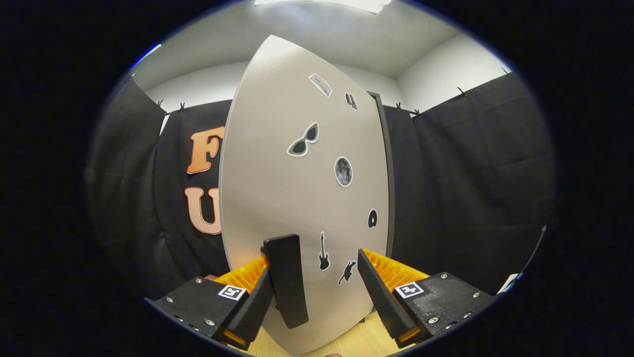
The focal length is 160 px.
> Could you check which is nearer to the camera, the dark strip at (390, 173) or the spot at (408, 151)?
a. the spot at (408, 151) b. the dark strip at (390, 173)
b
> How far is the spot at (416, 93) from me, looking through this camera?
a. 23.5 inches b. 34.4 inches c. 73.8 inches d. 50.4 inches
d
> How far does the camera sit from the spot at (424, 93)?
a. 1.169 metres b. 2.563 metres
a
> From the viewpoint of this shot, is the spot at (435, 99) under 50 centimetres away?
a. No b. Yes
a
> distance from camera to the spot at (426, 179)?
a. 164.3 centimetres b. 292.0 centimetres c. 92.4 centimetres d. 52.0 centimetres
c
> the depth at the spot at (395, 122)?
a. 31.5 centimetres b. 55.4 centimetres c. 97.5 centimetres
c
